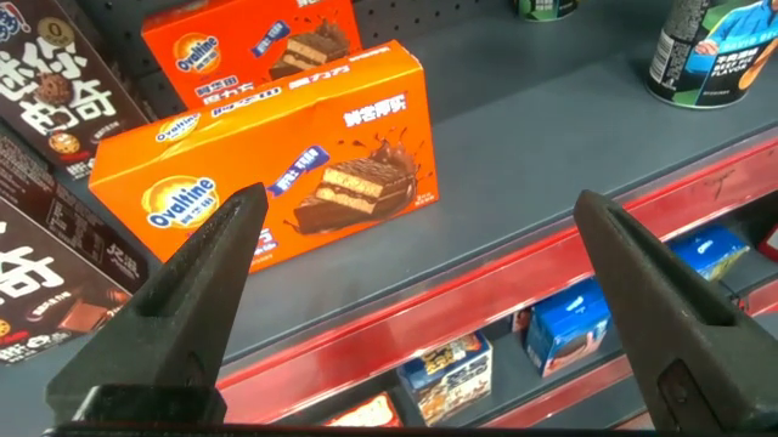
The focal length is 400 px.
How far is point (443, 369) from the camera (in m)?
0.466
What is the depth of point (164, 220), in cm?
21.4
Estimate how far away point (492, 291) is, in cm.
25.2
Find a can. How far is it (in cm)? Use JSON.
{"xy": [717, 46], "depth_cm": 26.9}
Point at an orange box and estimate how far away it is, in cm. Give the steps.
Pixel: (325, 135)
Endpoints: (125, 223), (428, 120)
Size in the image = sqrt((428 - 125)**2 + (223 - 120)**2) = 320 px
Real size ~ 17.3 cm
Depth = focal length * real size / size in the image = 400 * 17.3 / 320 = 21.6 cm
